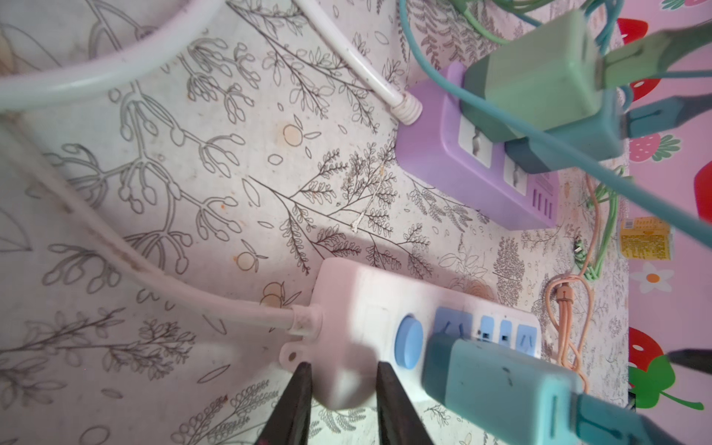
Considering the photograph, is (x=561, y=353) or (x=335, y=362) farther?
(x=561, y=353)

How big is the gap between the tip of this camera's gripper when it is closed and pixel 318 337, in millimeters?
17

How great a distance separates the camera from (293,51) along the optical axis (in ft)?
0.366

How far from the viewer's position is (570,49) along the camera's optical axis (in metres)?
0.094

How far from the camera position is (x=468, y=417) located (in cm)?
9.5

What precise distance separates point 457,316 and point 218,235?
11.9 centimetres

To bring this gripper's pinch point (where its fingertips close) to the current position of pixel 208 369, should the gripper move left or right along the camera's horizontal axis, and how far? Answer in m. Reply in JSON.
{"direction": "left", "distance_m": 0.049}

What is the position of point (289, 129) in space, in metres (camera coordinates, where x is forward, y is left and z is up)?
(0.110, 0.025, 0.043)

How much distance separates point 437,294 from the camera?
12.1 cm

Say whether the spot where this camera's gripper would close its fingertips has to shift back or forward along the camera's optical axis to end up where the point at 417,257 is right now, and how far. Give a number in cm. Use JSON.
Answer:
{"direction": "forward", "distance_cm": 6.2}

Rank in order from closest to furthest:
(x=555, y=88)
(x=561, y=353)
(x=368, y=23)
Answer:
(x=555, y=88)
(x=368, y=23)
(x=561, y=353)

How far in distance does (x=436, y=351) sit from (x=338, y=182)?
0.283 feet

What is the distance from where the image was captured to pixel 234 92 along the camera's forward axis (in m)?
0.098

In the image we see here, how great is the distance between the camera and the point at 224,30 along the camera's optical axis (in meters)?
0.096

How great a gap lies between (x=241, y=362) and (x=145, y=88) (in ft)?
0.318

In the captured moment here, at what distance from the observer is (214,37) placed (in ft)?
0.308

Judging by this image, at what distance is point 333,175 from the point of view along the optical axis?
122 mm

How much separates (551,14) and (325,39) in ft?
1.105

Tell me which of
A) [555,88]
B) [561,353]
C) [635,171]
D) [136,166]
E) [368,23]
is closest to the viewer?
[136,166]

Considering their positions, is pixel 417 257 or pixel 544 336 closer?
pixel 417 257

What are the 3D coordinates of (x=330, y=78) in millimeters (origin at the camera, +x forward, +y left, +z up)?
(122, 7, 71)

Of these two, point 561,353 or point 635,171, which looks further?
point 635,171

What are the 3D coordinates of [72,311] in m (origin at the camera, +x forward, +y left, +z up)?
(0.072, 0.080, -0.021)

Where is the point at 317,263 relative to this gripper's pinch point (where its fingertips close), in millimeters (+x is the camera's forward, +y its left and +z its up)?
(23, 12, 37)

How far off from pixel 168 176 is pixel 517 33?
317 millimetres

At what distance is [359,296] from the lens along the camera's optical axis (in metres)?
0.094

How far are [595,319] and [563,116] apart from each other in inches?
16.86
